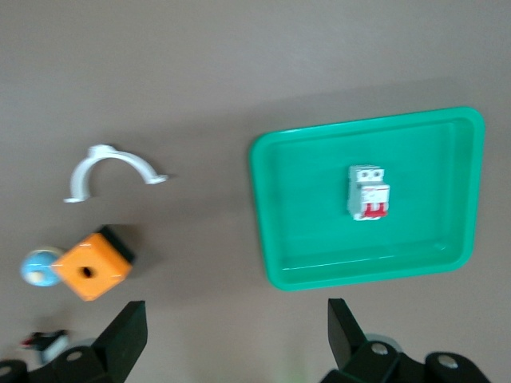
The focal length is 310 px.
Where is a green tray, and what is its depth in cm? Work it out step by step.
Position in the image: (428, 152)
Opposite edges: (257, 215), (478, 185)
Apparent span = √((478 - 257)² + (215 - 185)²) = 223 px
Real span ≈ 33.8 cm
Depth = focal length × real span / apparent span = 310 × 33.8 / 223 = 47.0 cm
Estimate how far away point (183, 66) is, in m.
0.428
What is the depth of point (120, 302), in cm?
55.1
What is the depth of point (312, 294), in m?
0.550
